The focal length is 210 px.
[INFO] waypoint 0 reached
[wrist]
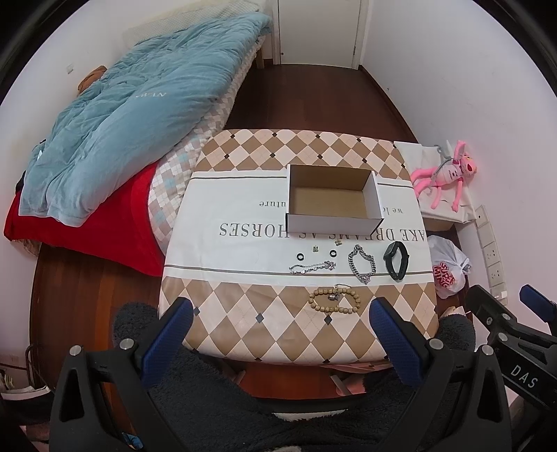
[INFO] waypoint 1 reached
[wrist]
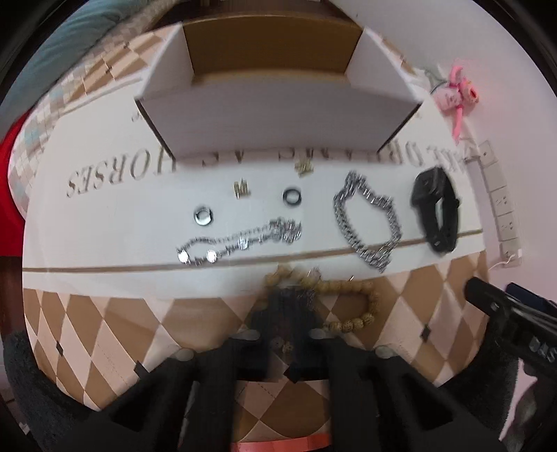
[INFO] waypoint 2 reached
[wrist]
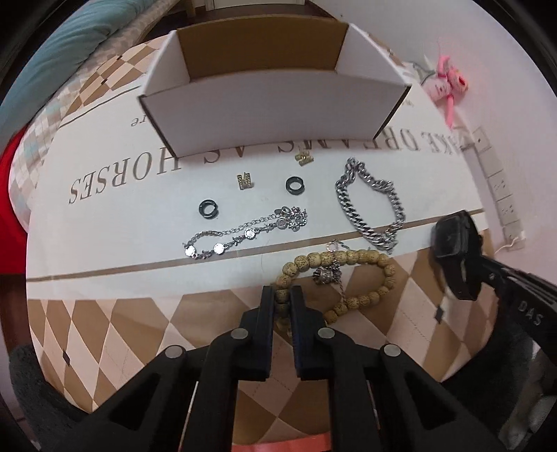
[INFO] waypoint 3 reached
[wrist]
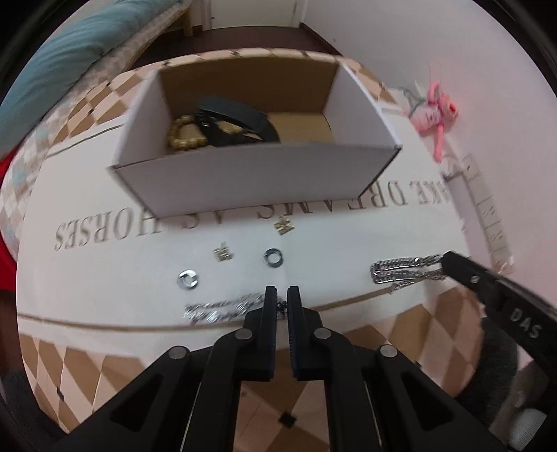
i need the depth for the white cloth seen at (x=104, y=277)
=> 0.130m
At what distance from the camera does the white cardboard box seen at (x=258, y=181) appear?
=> 0.134m
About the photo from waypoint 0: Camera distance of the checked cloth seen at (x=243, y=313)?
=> 0.360m
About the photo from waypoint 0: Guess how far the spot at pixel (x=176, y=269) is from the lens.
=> 0.395m
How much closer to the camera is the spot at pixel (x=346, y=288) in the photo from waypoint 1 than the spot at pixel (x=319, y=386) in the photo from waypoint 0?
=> 0.498m
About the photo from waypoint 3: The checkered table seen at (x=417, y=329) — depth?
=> 0.148m
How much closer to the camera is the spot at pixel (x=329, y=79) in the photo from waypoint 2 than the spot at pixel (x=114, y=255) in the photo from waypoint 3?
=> 0.035m
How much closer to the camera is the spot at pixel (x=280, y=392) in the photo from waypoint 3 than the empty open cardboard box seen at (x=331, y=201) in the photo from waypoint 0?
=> 0.332m
